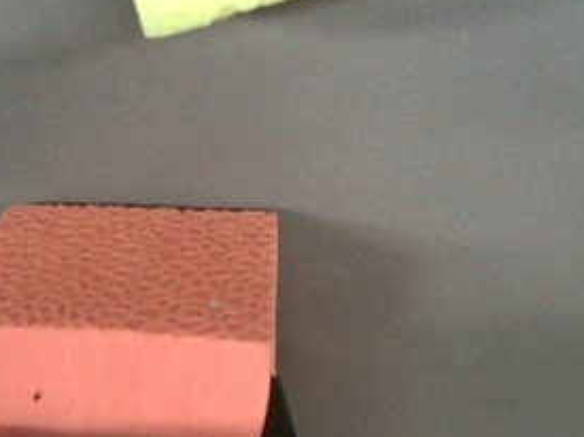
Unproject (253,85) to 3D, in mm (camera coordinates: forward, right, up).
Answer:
(175, -8, 28)

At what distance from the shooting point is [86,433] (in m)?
0.130

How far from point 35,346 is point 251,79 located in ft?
0.251

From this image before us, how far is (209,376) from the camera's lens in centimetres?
12.7

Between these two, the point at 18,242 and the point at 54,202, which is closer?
the point at 18,242

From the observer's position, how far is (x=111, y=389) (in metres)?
0.127

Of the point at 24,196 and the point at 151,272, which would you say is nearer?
the point at 151,272

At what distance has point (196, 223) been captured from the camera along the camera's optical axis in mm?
172

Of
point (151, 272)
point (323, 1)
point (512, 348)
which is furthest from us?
point (512, 348)

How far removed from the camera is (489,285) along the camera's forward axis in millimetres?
190

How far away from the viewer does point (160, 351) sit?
125mm

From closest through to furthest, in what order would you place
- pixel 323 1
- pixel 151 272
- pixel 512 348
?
pixel 151 272 → pixel 323 1 → pixel 512 348

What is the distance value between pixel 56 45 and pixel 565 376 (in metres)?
0.134

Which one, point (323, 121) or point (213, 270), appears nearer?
point (213, 270)

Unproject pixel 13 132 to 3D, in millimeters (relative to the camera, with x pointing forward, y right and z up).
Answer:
(179, -63, 19)

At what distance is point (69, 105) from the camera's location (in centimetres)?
17.7

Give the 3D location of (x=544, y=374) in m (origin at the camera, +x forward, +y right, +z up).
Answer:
(0.197, 0.055, -0.034)

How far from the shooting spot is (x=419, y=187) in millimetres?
183

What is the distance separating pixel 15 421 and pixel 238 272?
0.045 metres

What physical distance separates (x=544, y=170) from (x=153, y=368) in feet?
0.319

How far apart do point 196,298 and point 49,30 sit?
2.87 inches

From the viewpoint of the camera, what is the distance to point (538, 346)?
0.195m

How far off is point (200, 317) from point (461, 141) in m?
0.076
